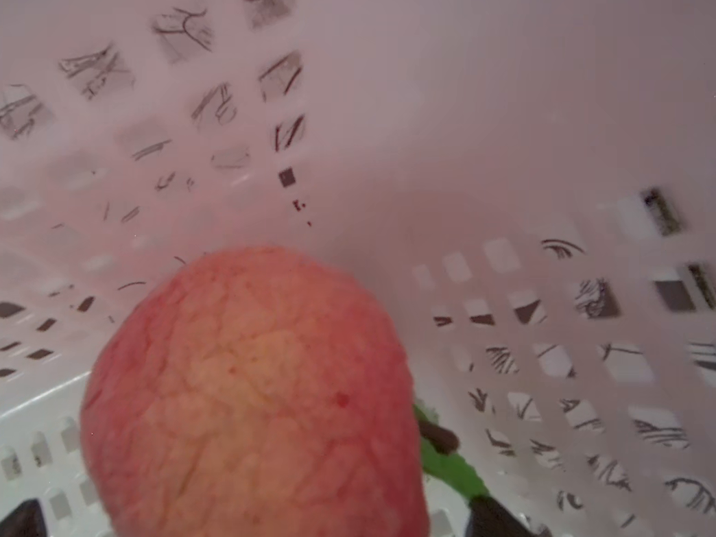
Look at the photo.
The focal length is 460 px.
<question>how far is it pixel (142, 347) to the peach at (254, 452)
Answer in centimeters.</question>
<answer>2.7 centimetres</answer>
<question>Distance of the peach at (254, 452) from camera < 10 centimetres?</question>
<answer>yep</answer>
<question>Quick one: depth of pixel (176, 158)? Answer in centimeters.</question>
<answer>6.9 centimetres</answer>
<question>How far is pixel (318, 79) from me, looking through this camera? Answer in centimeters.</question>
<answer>6.9 centimetres</answer>
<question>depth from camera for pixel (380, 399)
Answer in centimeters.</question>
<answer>7.7 centimetres</answer>
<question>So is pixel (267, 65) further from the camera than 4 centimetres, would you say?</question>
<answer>yep</answer>
